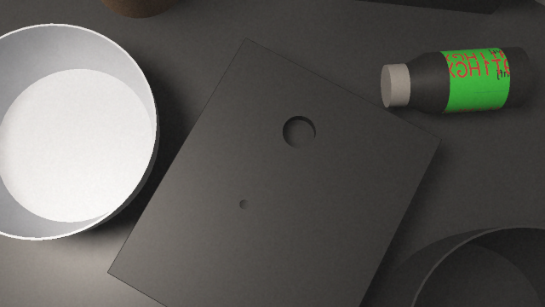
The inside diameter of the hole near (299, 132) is 2 centimeters.
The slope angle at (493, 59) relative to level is 21°.
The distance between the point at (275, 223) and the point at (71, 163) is 16 centimeters.
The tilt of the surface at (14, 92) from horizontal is 66°.
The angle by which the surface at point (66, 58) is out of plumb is 20°.
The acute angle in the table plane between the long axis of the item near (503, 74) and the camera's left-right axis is 4°.
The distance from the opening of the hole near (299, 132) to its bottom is 1 centimeter.
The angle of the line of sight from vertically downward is 11°.
